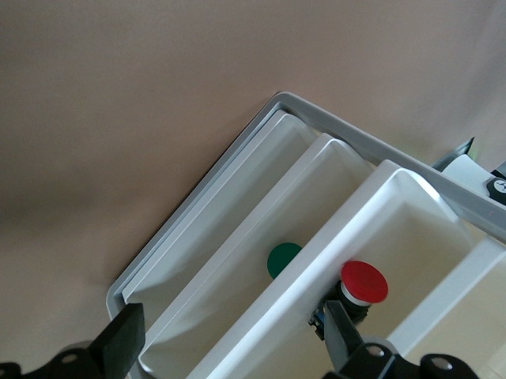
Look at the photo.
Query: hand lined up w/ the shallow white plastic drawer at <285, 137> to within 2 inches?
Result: no
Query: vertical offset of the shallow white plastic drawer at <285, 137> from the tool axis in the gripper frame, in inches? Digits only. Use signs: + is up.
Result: 4
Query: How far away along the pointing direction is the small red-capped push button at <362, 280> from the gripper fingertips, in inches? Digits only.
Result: 3
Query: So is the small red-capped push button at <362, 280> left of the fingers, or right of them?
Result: right
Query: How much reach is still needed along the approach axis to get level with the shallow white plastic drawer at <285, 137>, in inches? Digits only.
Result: 6
